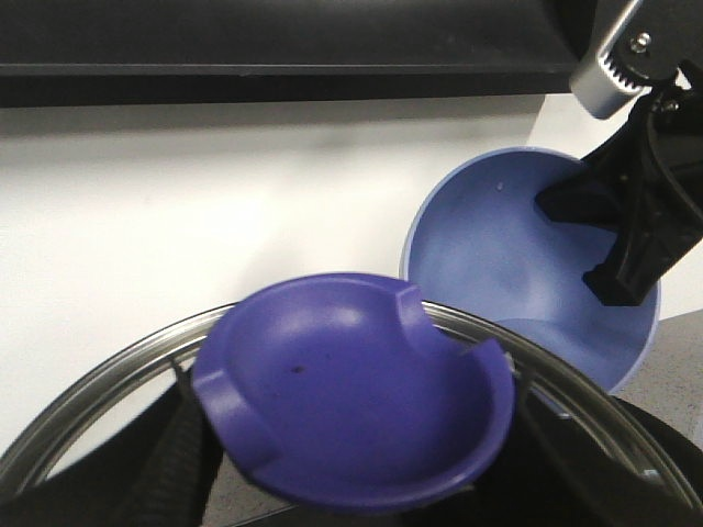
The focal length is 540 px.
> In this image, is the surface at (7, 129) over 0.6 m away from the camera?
No.
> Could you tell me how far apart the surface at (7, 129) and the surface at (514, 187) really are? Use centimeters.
31.4
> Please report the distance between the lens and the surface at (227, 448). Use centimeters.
9.1
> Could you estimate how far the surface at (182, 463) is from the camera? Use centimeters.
9.1
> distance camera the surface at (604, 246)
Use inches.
12.4
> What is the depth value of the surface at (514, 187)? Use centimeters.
32.0
